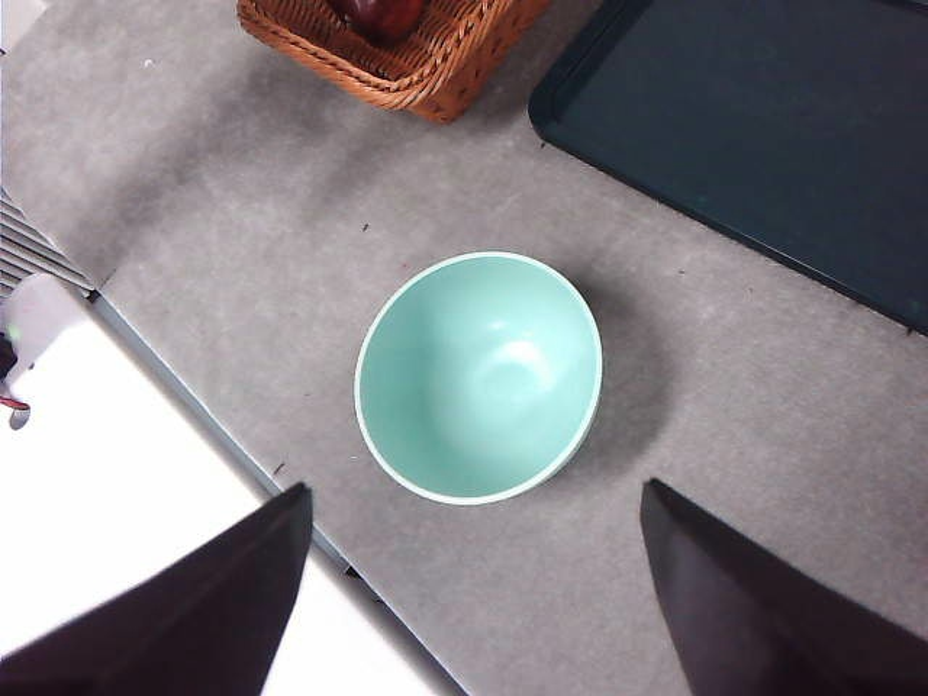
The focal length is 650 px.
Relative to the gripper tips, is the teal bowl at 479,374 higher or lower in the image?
The teal bowl at 479,374 is higher in the image.
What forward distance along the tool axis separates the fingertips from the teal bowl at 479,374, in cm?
The teal bowl at 479,374 is 21.7 cm ahead.
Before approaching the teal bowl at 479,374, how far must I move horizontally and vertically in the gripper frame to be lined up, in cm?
It's 0.2 cm right and 6.9 cm down.
